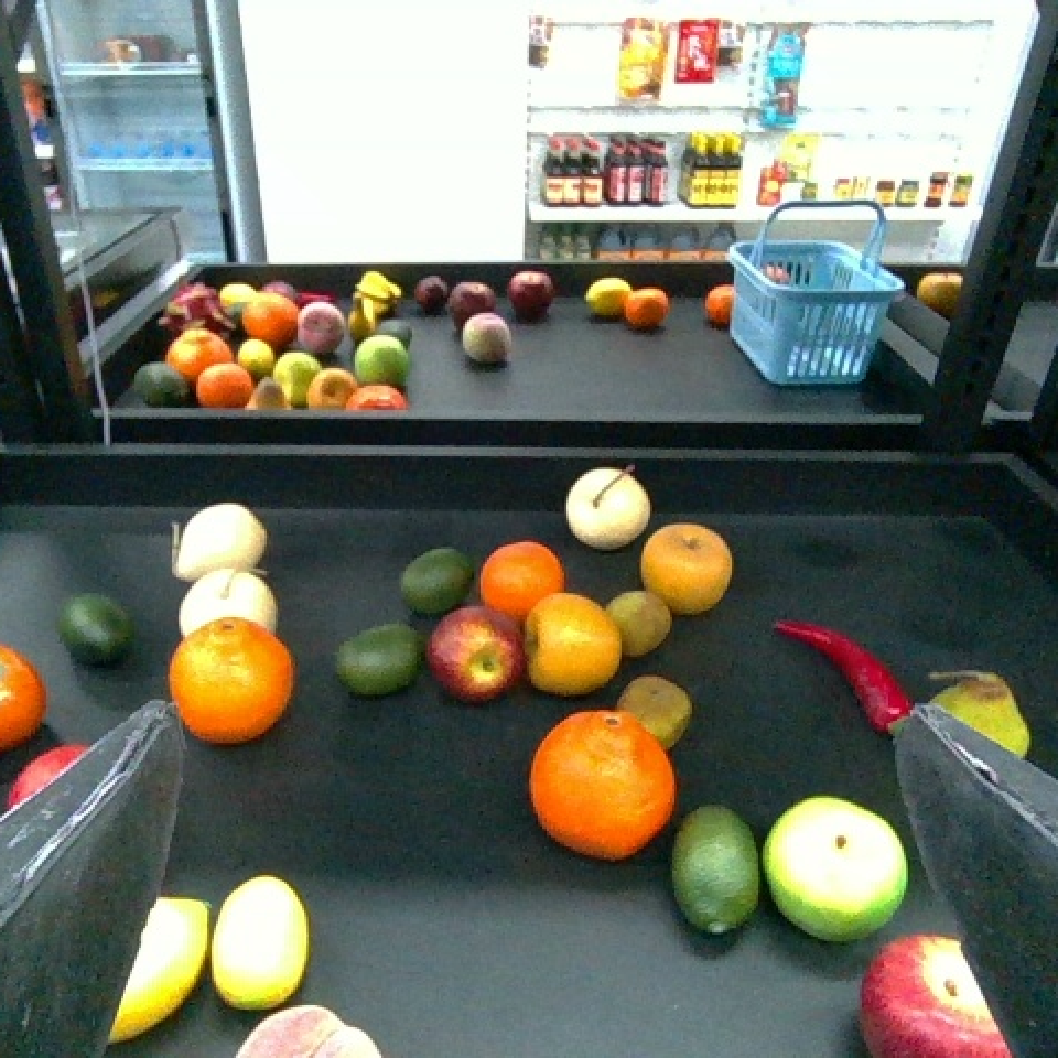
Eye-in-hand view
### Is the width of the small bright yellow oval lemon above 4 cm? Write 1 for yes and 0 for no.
1

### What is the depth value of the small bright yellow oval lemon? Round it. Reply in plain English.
49 cm from the camera.

